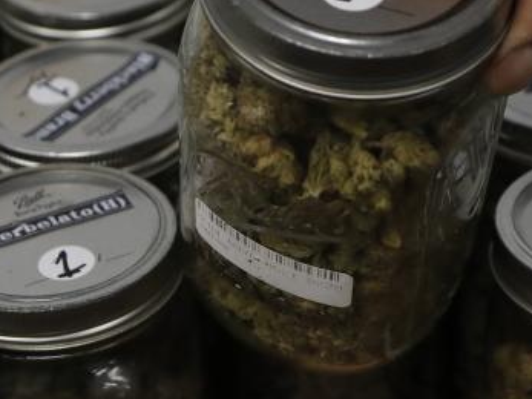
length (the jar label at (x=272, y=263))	54 millimetres
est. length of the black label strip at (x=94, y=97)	57 millimetres
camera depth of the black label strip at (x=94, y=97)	872 millimetres
